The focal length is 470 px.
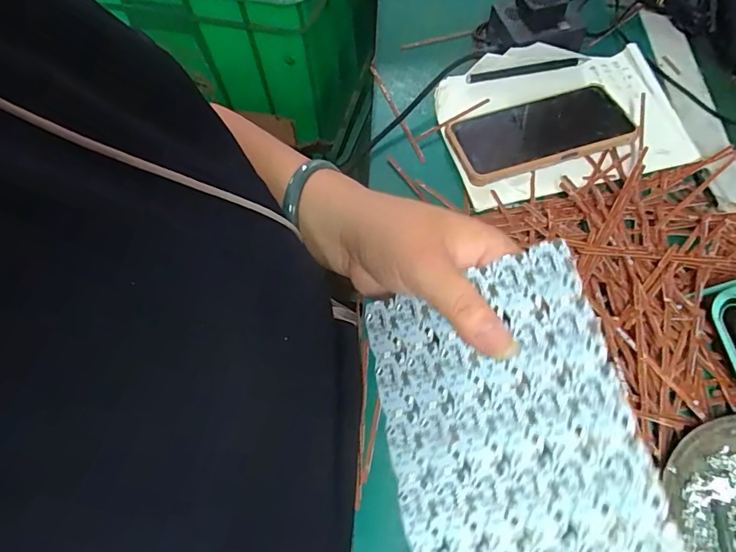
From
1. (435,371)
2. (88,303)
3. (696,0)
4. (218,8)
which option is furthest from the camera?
(218,8)

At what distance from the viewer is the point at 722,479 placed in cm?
30.2

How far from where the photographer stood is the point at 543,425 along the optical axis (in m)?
0.20

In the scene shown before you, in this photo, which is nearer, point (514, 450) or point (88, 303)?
point (514, 450)

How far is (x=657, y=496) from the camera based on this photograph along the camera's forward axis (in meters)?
0.18

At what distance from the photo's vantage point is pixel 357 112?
1.04 m

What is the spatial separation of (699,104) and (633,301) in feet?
0.86

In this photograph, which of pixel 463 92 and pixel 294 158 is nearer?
pixel 294 158

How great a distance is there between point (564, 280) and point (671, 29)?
1.611ft

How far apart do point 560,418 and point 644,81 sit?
1.379 ft

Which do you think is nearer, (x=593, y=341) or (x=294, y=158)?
(x=593, y=341)

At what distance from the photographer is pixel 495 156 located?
0.43 metres

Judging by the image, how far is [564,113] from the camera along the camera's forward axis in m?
0.44

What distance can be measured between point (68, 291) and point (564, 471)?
0.30m

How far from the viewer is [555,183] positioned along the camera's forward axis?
41.7 centimetres

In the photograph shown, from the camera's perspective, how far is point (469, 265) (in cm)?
23.4

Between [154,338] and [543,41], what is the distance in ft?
1.49

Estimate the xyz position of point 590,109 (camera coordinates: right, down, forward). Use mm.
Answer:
(212, -158, 445)

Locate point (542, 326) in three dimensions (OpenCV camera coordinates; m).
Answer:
(0.079, 0.023, 0.212)

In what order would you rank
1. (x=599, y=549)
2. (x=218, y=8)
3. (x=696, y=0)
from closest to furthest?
1. (x=599, y=549)
2. (x=696, y=0)
3. (x=218, y=8)

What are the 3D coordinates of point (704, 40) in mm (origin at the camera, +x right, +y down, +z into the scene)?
(377, -263, 523)

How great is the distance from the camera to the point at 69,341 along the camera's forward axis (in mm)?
304

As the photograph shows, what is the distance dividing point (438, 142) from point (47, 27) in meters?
0.34
